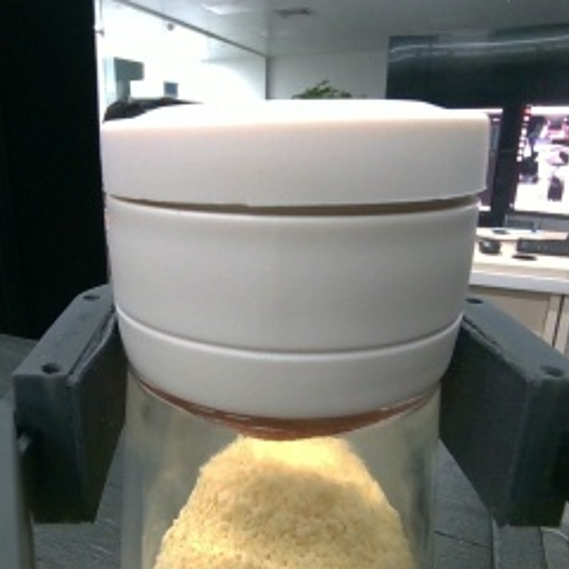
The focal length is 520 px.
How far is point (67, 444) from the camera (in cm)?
7.6
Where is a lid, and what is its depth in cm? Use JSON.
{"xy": [295, 148], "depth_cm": 5.7}
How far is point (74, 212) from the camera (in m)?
1.455
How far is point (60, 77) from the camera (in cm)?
133.6
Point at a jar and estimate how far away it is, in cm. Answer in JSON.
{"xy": [283, 356], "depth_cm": 6.5}
